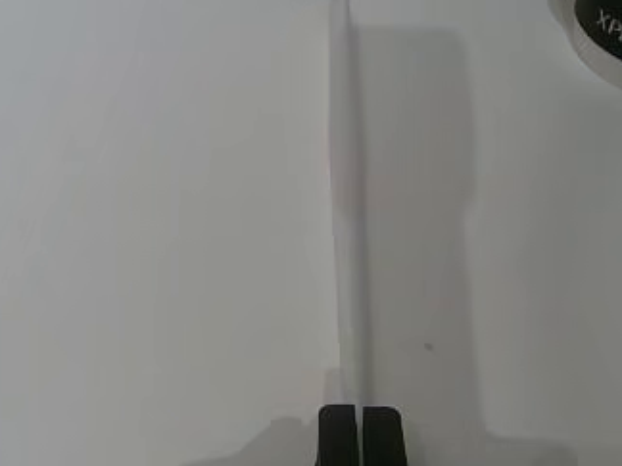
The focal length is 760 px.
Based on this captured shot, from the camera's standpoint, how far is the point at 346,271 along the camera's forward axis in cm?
19.7

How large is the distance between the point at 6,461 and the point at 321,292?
8.2 cm

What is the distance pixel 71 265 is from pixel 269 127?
0.074m

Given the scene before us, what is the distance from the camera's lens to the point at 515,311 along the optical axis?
0.192 m

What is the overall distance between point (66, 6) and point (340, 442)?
0.602ft

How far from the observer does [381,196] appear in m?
0.216

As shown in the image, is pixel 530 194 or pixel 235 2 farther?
pixel 235 2

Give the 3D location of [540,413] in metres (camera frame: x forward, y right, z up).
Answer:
(0.173, 0.054, -0.042)

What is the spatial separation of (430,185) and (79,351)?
0.107 m

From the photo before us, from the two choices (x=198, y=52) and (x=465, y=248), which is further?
(x=198, y=52)

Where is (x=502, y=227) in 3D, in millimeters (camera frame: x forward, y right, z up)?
(211, 54, 2)

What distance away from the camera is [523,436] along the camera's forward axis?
0.556ft

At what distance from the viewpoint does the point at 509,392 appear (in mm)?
176

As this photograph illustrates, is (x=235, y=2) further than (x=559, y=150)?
Yes

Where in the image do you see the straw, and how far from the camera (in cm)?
(346, 190), 21.6 cm

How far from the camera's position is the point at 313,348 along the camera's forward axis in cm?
18.1

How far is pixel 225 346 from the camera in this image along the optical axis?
0.180m

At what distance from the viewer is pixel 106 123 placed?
0.227 metres
